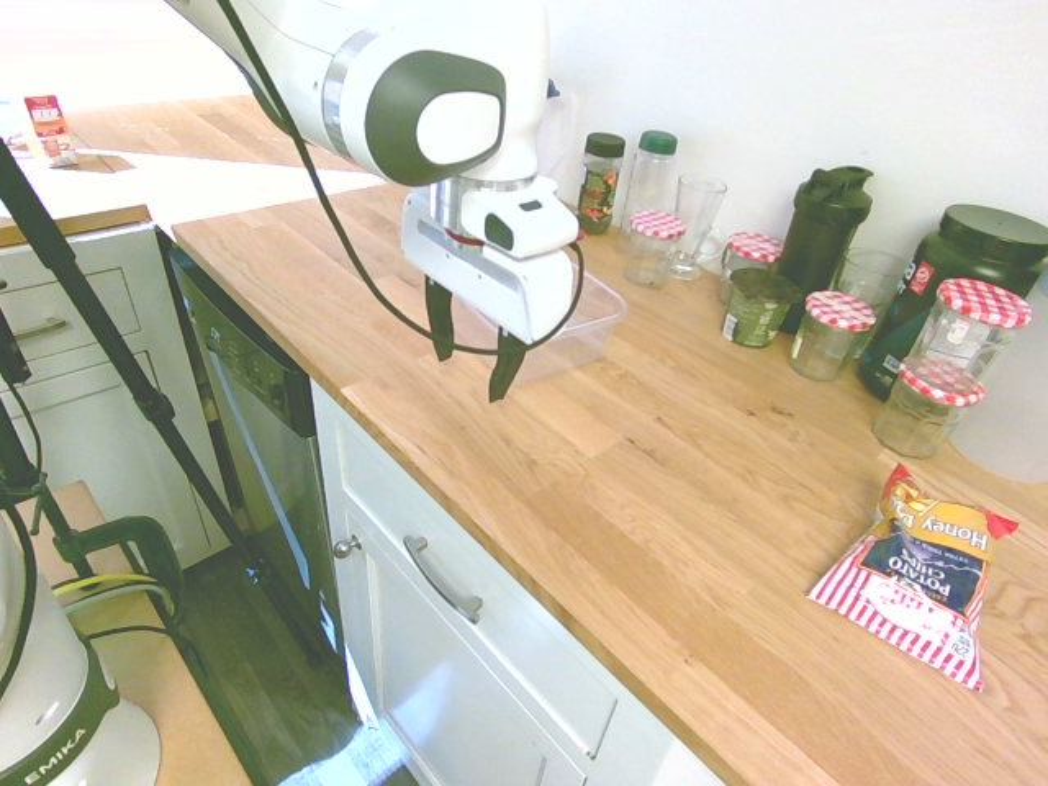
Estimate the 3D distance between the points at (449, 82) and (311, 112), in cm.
10.3
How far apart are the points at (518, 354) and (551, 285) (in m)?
0.101
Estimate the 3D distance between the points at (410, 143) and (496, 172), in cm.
10.3
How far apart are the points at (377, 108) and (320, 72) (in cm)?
6.1
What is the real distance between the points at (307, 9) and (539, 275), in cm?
24.1
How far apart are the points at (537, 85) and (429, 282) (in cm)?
22.5
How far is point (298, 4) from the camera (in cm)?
42.8
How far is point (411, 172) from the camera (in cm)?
41.6
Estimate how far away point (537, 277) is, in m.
0.498
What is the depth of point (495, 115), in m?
0.429
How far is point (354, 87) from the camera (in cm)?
39.4
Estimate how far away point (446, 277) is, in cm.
59.2
